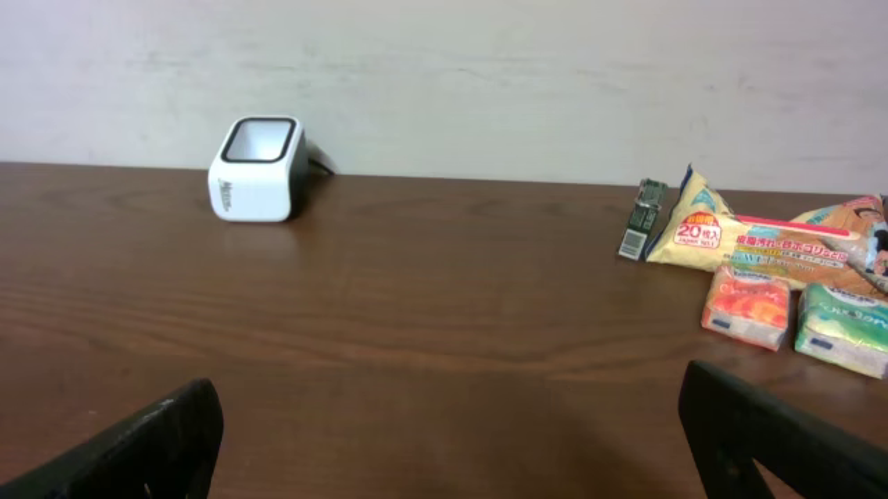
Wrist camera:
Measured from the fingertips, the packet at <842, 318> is 15 in away.
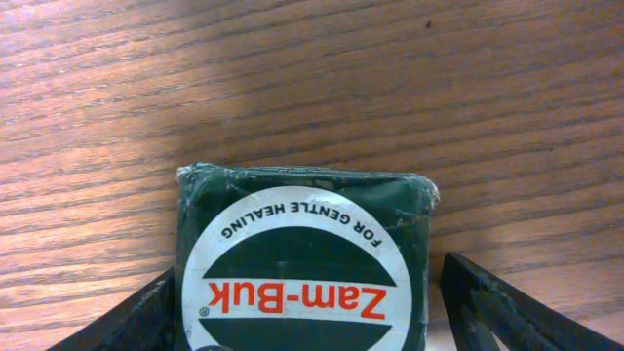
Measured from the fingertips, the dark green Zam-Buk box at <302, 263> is 1 in away.
